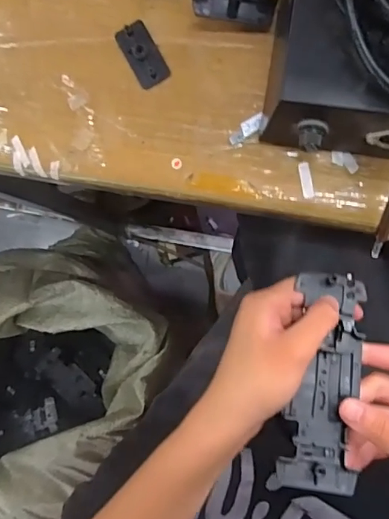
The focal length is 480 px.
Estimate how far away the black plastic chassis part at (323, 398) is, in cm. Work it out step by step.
Edges: (336, 273), (311, 491)
Actual span ~ 13.7 cm
Span in the image = sqrt((336 - 311)**2 + (491 - 273)**2) = 219 px
Depth = focal length * actual span / span in the image = 480 * 13.7 / 219 = 30.0 cm
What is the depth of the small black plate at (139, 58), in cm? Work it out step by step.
Edges: (126, 24), (159, 83)
Actual span ~ 4.1 cm
Span in the image = sqrt((159 - 126)**2 + (83 - 24)**2) = 68 px
Depth = focal length * actual span / span in the image = 480 * 4.1 / 68 = 28.9 cm
